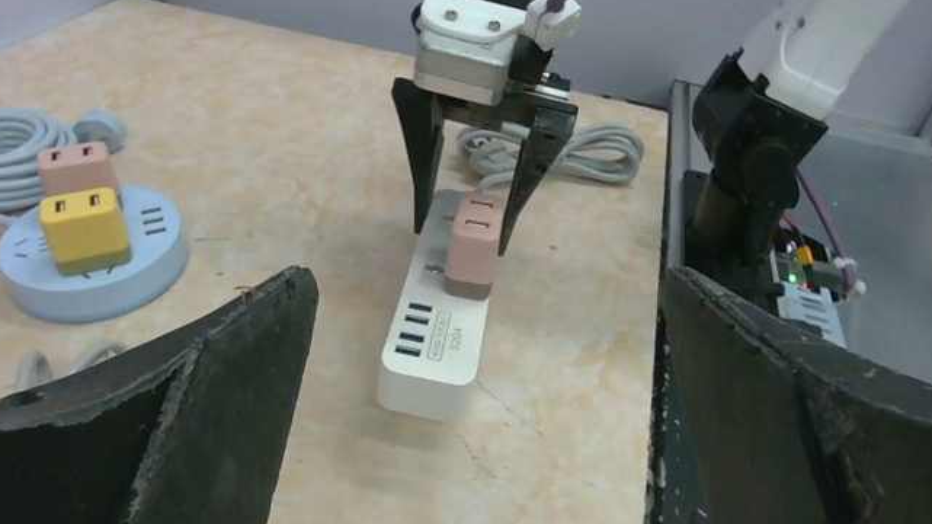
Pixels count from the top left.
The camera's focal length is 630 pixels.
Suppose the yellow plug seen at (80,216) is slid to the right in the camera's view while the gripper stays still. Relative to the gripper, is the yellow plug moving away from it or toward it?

toward it

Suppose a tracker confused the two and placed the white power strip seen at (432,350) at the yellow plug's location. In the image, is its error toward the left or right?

left

